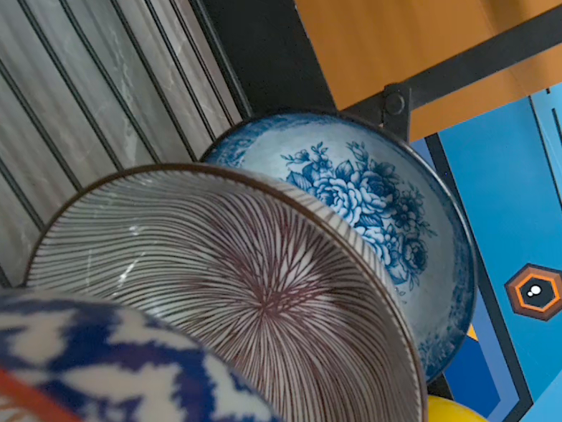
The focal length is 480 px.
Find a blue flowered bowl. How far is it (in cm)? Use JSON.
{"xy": [371, 179], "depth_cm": 20.9}
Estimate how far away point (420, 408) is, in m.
0.12
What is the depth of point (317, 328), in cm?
16.3
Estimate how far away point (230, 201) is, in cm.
14.1
